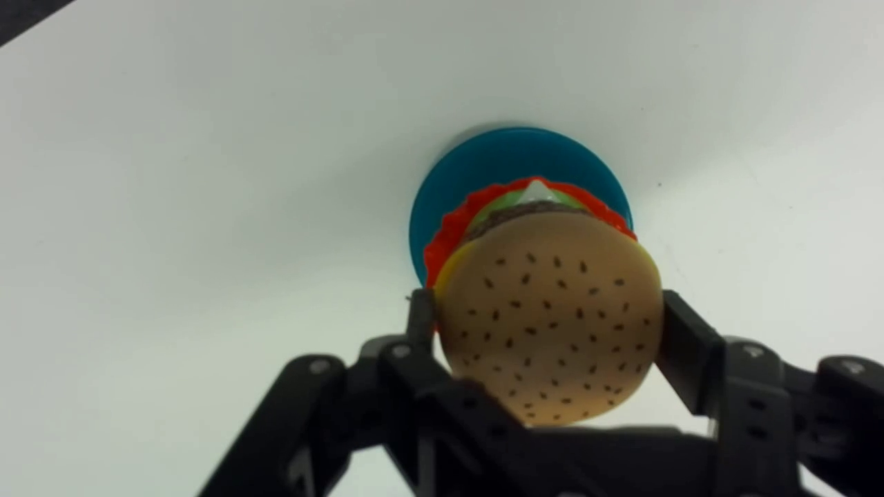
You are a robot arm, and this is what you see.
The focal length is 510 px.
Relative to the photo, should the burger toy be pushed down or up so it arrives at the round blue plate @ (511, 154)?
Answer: up
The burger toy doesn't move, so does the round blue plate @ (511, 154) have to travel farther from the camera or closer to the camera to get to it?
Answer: closer
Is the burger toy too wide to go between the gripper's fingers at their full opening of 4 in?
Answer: no
